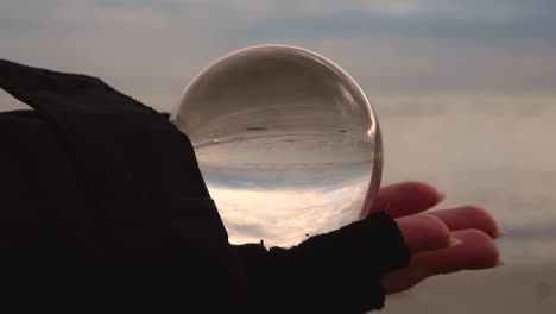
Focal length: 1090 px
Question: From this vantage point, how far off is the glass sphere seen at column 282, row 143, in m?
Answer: Roughly 0.455 m.

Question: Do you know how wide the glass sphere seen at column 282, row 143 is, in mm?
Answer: It's about 88 mm across.

